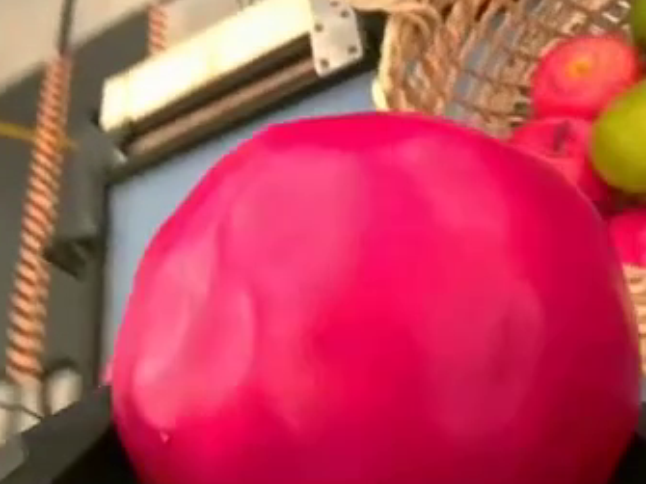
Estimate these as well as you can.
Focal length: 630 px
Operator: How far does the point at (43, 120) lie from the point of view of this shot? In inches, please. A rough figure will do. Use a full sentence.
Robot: The point at (43, 120) appears at a camera distance of 97 in.
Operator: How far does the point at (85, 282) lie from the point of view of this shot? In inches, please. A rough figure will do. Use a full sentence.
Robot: The point at (85, 282) appears at a camera distance of 26 in.
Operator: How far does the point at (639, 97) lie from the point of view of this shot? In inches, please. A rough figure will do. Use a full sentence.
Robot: The point at (639, 97) appears at a camera distance of 14 in.
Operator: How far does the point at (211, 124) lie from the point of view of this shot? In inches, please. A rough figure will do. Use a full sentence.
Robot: The point at (211, 124) appears at a camera distance of 27 in.
